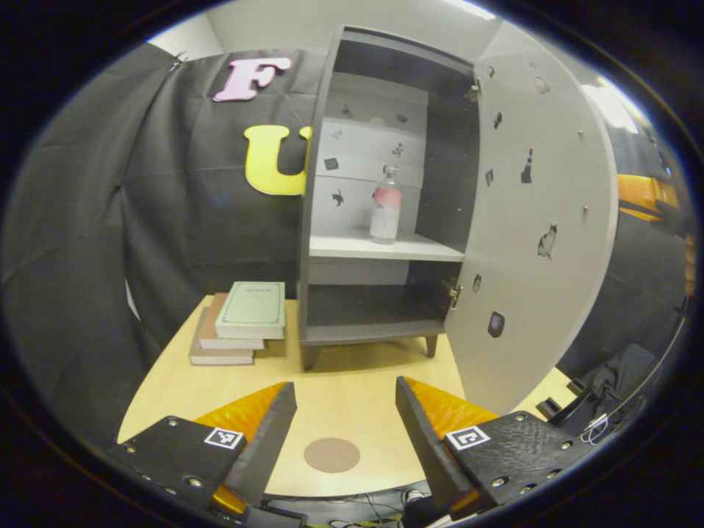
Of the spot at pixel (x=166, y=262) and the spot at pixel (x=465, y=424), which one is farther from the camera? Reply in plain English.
Comparing the spot at pixel (x=465, y=424) with the spot at pixel (x=166, y=262), the object at greater depth is the spot at pixel (x=166, y=262).

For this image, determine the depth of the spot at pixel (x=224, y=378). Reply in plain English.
The spot at pixel (x=224, y=378) is at a depth of 46.2 centimetres.

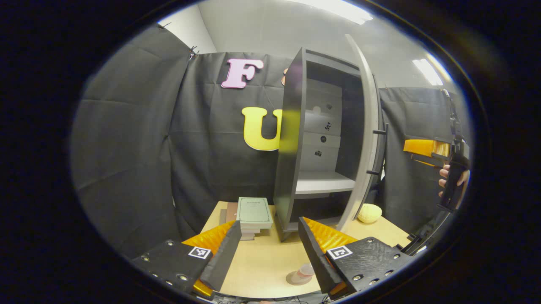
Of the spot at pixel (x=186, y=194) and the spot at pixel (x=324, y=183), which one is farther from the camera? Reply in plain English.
Comparing the spot at pixel (x=324, y=183) with the spot at pixel (x=186, y=194), the object at greater depth is the spot at pixel (x=186, y=194).

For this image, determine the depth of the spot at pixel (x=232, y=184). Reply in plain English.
The spot at pixel (x=232, y=184) is at a depth of 93.4 centimetres.

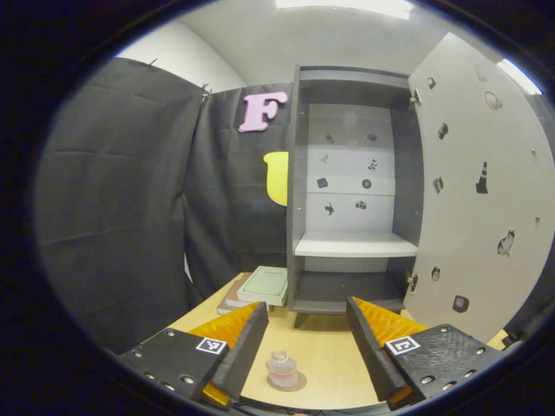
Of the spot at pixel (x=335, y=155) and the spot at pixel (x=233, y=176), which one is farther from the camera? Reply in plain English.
Comparing the spot at pixel (x=233, y=176) with the spot at pixel (x=335, y=155), the object at greater depth is the spot at pixel (x=233, y=176).

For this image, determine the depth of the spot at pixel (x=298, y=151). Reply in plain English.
The spot at pixel (x=298, y=151) is at a depth of 51.7 centimetres.

